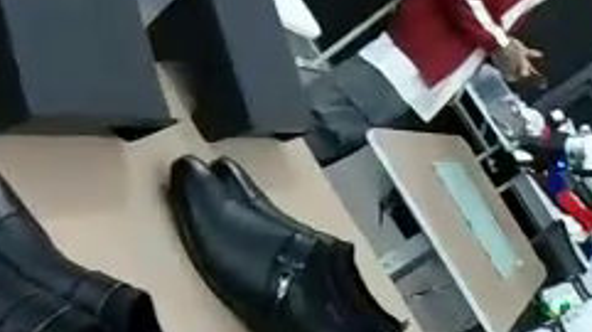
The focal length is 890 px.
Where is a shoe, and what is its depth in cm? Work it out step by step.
Location: (256, 261)
Endpoints: (224, 303), (312, 236)
Apparent size = √((312 - 224)² + (303 - 236)²) = 111 px
Physical size ≈ 10.4 cm
Distance from the camera = focal length · physical size / apparent size = 890 · 10.4 / 111 = 83.4 cm
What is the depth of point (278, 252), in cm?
82.6
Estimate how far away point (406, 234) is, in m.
2.239
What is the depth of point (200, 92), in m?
0.999
